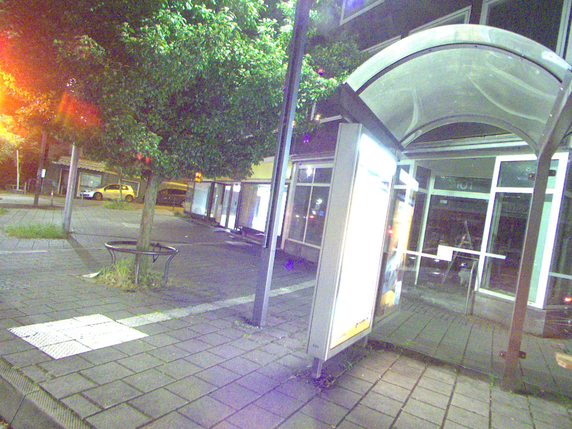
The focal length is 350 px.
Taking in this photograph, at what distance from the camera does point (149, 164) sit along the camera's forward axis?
5.58 meters

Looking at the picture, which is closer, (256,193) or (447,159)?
(447,159)

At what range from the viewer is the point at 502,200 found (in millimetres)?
7763

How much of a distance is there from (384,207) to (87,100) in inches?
153

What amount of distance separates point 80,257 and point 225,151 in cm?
414

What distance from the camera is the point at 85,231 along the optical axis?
11.4 meters

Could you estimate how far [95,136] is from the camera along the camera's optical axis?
15.6 feet

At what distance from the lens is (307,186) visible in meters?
11.8

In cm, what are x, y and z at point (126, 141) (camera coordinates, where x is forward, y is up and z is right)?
(467, 93, -210)

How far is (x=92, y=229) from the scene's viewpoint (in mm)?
12280

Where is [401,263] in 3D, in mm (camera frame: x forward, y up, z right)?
(8340, -1118, 2748)

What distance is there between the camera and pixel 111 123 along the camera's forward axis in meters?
4.41

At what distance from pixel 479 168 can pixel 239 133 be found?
5629mm

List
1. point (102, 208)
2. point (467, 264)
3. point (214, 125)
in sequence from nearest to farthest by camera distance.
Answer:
point (214, 125) < point (467, 264) < point (102, 208)

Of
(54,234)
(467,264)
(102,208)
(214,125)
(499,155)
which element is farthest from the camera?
(102,208)

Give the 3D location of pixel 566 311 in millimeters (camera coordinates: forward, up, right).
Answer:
(6236, -1667, 5005)

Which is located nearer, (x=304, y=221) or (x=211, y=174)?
(x=211, y=174)

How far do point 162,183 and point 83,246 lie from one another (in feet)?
13.0

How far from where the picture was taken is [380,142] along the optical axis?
11.6 feet

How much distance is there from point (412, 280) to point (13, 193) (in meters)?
28.7

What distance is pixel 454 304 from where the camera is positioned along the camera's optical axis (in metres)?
7.00

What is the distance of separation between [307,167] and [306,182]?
2.83ft

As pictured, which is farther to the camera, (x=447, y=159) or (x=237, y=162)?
(x=447, y=159)
